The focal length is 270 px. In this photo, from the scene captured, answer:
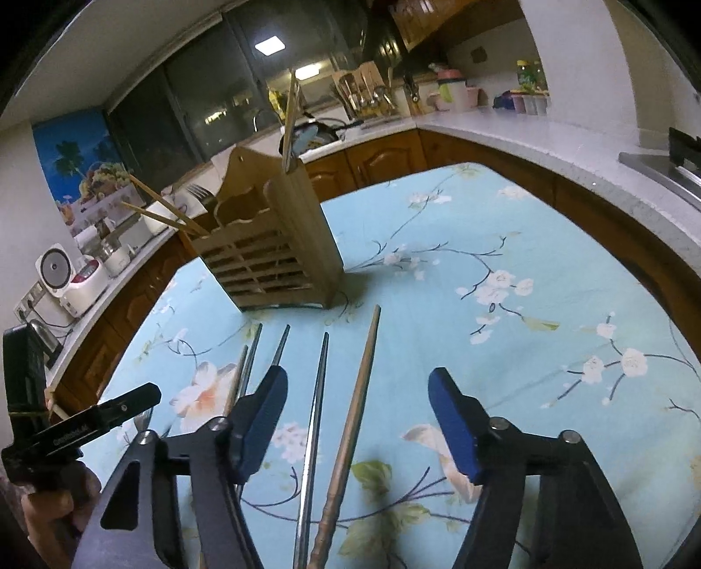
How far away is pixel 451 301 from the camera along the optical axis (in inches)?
8.31

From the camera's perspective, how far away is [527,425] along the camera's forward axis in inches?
4.64

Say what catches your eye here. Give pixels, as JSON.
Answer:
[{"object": "dark window", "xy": [197, 101]}]

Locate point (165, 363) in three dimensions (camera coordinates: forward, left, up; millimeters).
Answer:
(294, 257, -88)

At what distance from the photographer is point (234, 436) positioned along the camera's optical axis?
0.225 feet

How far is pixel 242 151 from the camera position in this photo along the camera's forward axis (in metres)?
0.235

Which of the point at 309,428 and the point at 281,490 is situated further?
the point at 309,428

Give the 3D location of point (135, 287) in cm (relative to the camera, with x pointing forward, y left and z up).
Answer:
(93.8, 101.3, 5.5)

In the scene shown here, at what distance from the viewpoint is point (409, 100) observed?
1.218 m

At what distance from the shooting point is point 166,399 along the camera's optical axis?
0.788 feet

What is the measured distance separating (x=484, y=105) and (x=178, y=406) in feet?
5.541

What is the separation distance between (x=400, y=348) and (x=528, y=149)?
1.291 ft

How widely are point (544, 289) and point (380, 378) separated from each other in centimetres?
15.3

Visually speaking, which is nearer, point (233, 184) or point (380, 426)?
point (380, 426)

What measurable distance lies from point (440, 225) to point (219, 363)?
0.985 feet

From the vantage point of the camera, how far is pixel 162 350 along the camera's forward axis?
32.4cm

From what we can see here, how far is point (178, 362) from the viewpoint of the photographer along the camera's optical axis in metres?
0.286
